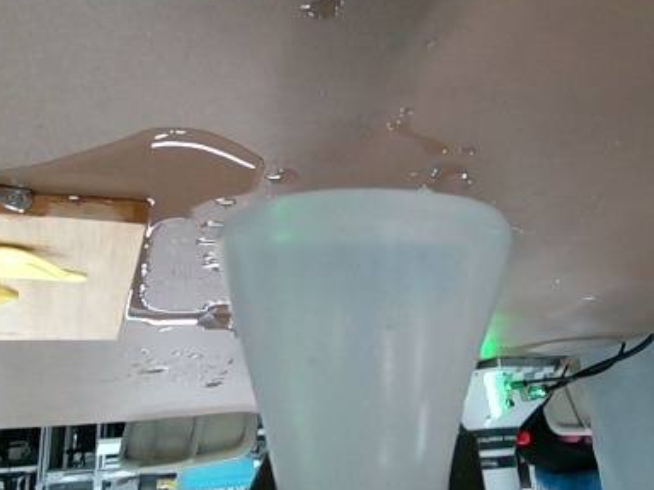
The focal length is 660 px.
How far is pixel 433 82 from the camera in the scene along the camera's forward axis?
0.990 ft

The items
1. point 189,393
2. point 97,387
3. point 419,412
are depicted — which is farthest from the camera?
point 189,393

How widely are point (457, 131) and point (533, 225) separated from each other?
0.584 feet

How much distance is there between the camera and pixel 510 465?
1139 millimetres

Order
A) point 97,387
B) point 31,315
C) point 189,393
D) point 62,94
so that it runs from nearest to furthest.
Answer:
point 62,94 → point 31,315 → point 97,387 → point 189,393

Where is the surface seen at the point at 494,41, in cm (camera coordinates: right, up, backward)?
(7.1, 8.7, -27.2)

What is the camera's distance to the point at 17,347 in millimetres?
794

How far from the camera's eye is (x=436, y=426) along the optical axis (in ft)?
0.454

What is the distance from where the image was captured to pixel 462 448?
14.8 cm

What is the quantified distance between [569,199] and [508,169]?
0.083m

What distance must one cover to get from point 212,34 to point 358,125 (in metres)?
0.097

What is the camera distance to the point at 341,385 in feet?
0.444

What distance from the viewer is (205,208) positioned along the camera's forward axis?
0.434m

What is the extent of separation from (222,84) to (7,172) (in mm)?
146

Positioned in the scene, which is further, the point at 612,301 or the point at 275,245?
the point at 612,301

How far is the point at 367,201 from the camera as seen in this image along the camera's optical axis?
0.443 ft

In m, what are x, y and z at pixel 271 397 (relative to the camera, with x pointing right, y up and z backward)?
(-0.011, -0.033, -0.145)

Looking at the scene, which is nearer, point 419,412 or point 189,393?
point 419,412

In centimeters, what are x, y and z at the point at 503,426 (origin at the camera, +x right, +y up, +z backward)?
(31.6, -32.5, -115.7)

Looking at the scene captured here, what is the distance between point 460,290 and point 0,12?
20.9 centimetres

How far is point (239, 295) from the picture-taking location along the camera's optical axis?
5.90 inches

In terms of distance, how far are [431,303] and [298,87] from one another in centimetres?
19.3

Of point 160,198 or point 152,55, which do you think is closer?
point 152,55
